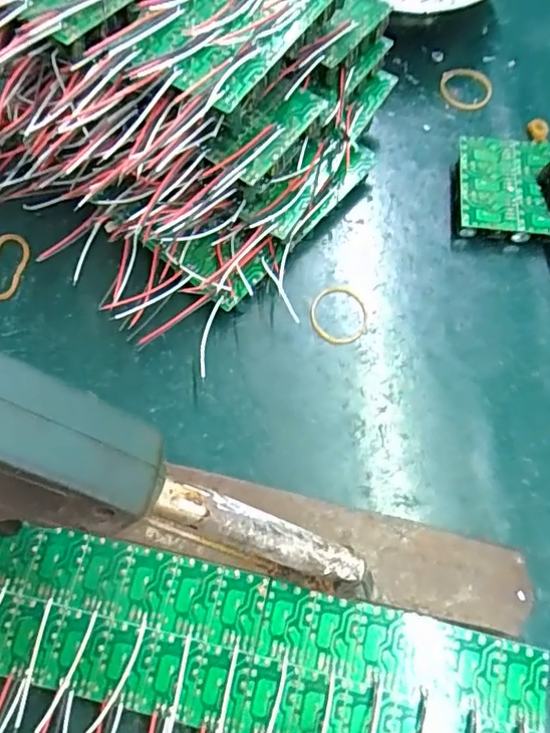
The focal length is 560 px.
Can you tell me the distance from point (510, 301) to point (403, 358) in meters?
0.063

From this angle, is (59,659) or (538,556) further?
(538,556)

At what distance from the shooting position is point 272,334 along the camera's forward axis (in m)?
0.277

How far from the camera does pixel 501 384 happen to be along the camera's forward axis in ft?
0.883

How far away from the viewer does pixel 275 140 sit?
23.8 centimetres

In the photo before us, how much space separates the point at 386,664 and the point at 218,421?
0.121 metres

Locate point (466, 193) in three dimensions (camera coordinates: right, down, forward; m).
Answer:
(0.097, -0.088, 0.287)

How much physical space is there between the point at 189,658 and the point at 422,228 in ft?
0.751

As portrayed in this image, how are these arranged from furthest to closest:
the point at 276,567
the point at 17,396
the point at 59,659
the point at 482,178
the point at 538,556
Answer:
1. the point at 482,178
2. the point at 538,556
3. the point at 59,659
4. the point at 276,567
5. the point at 17,396

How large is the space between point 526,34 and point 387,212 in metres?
0.154

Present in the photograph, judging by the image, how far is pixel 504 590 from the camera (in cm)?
22.5

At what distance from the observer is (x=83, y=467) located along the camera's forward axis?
13.5 centimetres

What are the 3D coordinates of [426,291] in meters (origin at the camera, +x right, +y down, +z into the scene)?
(0.076, -0.038, 0.285)

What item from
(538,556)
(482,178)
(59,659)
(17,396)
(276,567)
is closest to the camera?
(17,396)

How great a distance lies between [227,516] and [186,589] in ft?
0.260

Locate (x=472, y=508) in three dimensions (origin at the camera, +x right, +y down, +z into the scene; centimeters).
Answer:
(8.8, 6.3, 25.1)

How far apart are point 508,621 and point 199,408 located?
157 millimetres

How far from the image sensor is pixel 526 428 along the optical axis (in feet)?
0.863

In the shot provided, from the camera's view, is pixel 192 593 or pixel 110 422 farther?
pixel 192 593

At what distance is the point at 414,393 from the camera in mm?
268

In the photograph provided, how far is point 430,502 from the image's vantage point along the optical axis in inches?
9.93

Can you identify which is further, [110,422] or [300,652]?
[300,652]

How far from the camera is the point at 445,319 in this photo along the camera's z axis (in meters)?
0.280
